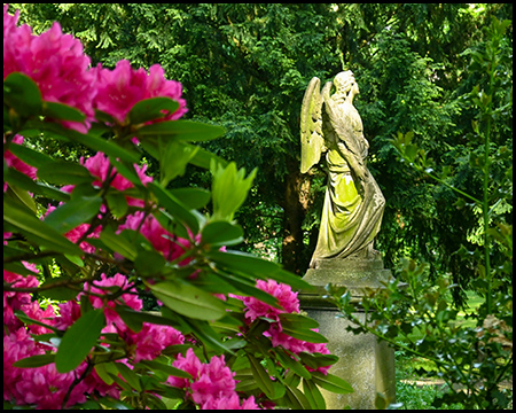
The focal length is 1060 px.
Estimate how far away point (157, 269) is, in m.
1.200
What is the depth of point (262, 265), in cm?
119.8
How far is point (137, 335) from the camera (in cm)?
130.4
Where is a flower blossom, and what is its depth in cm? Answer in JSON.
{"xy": [52, 65], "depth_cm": 119.3}
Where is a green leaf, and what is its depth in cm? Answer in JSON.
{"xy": [256, 267], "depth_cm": 119.7}
